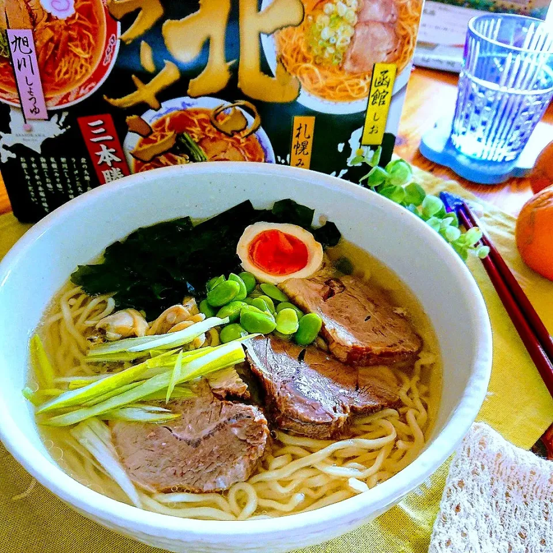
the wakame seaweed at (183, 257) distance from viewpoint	37.4 centimetres.
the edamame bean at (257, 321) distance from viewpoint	33.7 centimetres.
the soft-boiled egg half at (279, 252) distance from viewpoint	38.2 centimetres.
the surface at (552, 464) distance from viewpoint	32.2 centimetres.
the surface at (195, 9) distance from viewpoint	35.9 centimetres.
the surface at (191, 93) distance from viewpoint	38.3 centimetres.
